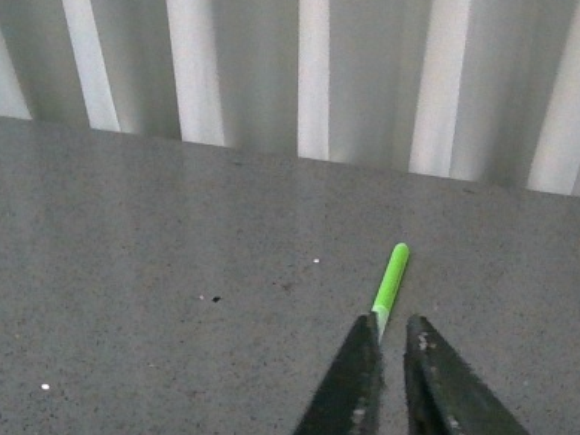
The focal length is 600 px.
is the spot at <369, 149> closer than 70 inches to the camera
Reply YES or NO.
YES.
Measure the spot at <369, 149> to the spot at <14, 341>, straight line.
17.9 inches.
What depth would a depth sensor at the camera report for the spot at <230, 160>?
29.7 inches.
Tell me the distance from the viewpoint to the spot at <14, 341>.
19.0 inches.
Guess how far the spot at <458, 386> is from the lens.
3.0 inches.
